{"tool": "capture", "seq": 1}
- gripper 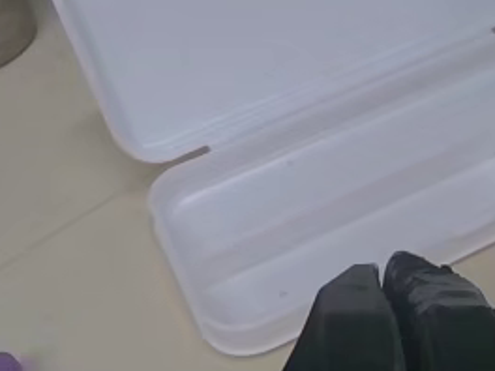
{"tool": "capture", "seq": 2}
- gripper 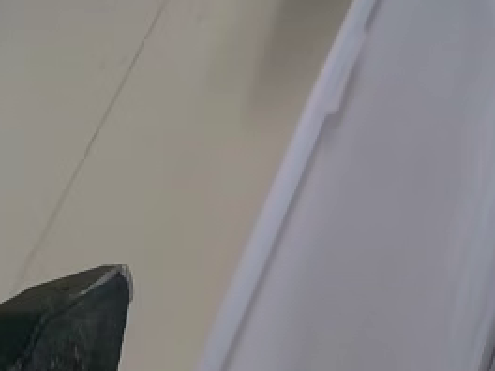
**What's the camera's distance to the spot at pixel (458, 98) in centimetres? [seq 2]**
Around 24.2 cm

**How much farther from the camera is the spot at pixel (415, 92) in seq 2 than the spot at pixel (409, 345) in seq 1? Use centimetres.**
15.5 cm

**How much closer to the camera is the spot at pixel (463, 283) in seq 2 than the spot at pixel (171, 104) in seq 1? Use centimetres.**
6.7 cm

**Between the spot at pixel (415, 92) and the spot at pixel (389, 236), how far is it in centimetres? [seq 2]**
Around 4.6 cm

